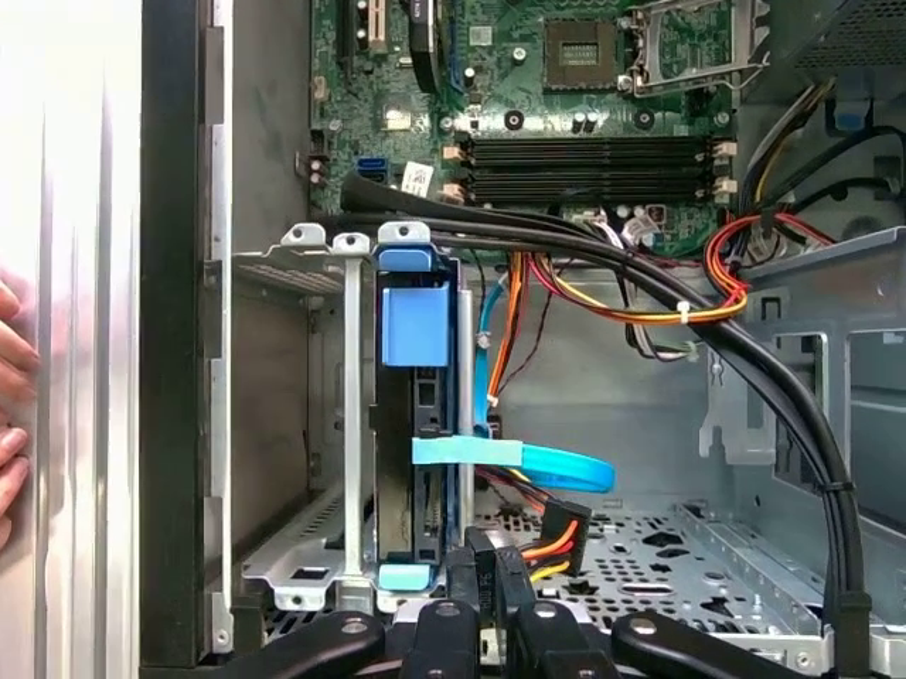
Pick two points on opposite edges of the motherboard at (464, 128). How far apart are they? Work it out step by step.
Real size ≈ 24.3 cm
Opposite edges: (313, 128), (732, 128)
Size in pixels = 732 - 313 = 419 px
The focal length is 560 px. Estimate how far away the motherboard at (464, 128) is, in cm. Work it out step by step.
Distance from the camera = focal length · real size / size in pixels = 560 · 24.3 / 419 = 32.5 cm
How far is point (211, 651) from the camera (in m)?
0.180
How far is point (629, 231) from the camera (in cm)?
31.0
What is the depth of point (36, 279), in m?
0.362
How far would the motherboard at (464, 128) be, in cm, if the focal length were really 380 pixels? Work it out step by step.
Distance from the camera = focal length · real size / size in pixels = 380 · 24.3 / 419 = 22.0 cm
